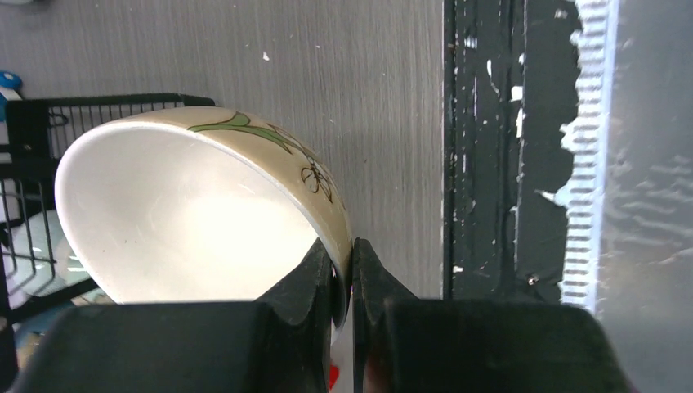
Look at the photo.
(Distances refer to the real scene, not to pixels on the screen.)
* **distance from the spot at column 221, row 60 to the spot at column 455, row 43:** 10.3 inches
* **the spot at column 455, row 43 z distance from camera:** 12.9 inches
* **the spot at column 244, row 146 camera depth:** 4.2 inches
* **the spot at column 364, row 93 depth estimate:** 14.3 inches
* **less depth (the spot at column 552, row 214 vs the spot at column 221, row 60):** the spot at column 552, row 214
* **larger camera distance the spot at column 677, row 209 or the spot at column 190, row 228:** the spot at column 677, row 209
